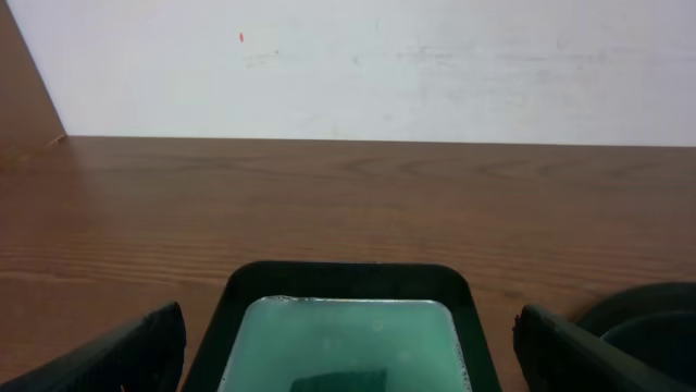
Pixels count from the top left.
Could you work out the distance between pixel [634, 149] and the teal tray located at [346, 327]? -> About 59.2 cm apart.
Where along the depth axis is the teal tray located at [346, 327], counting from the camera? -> 28.1 cm.
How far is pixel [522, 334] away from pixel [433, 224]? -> I'd say 31.8 cm.
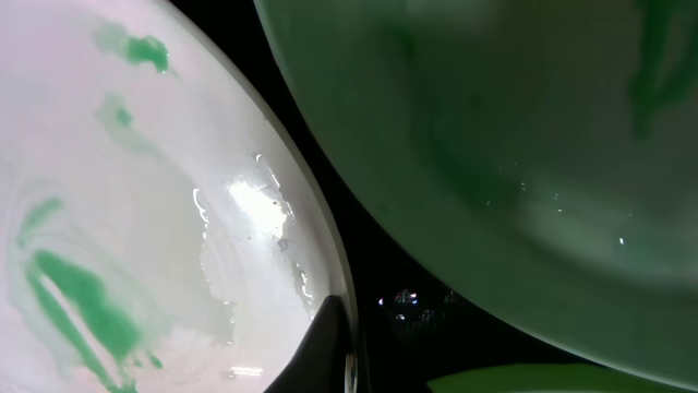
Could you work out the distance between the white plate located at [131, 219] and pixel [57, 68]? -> About 4.2 cm apart.
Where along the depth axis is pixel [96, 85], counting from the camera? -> 8.7 cm.
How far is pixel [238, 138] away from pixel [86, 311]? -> I'd say 7.9 cm.
